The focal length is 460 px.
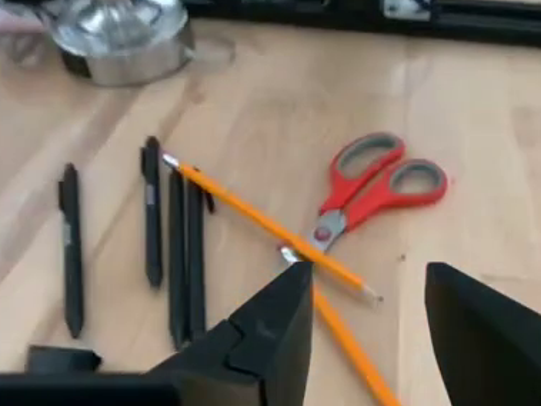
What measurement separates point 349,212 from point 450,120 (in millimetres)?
144

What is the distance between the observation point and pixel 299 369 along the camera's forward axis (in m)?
0.084

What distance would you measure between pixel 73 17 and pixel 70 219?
22.3cm

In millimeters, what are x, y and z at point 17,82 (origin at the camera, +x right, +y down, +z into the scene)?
(-227, -110, 445)

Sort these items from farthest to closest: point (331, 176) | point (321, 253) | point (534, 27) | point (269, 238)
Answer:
1. point (534, 27)
2. point (331, 176)
3. point (269, 238)
4. point (321, 253)

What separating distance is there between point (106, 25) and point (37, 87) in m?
0.086

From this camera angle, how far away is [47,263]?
0.297 metres

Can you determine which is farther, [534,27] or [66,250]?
[534,27]

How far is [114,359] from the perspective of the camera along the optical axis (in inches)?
9.82

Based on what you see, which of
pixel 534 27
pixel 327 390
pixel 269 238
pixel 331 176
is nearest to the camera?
pixel 327 390

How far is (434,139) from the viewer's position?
359 millimetres

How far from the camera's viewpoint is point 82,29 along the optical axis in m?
0.425

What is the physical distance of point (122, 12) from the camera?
41.8cm

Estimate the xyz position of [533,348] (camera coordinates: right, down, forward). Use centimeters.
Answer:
(3.7, 2.0, 6.1)

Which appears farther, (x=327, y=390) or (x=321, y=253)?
(x=321, y=253)

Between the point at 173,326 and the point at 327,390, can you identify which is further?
the point at 173,326

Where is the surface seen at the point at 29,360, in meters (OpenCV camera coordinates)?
(-0.119, 0.078, 0.244)

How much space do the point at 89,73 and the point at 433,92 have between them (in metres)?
0.306

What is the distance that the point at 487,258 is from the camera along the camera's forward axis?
0.903 feet

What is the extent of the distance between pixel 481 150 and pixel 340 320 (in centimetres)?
19.4

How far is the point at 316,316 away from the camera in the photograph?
257 mm

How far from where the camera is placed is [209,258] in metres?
0.292

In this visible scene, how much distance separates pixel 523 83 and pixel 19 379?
1.528 feet
